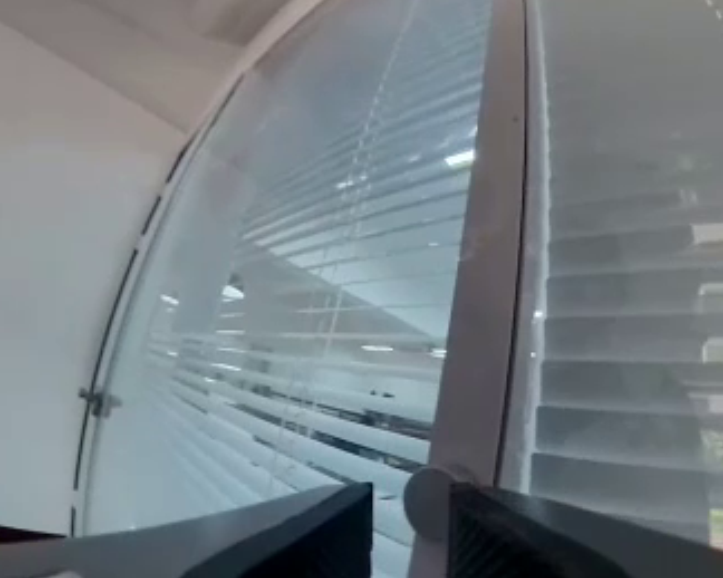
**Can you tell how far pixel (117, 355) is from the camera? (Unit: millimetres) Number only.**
832

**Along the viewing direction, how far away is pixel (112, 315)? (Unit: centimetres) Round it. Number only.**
153

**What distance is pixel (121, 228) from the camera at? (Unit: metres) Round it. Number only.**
1.61

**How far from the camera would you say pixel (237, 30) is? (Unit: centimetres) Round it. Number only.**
210

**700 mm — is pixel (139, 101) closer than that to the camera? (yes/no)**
No.

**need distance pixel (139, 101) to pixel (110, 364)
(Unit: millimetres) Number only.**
1655

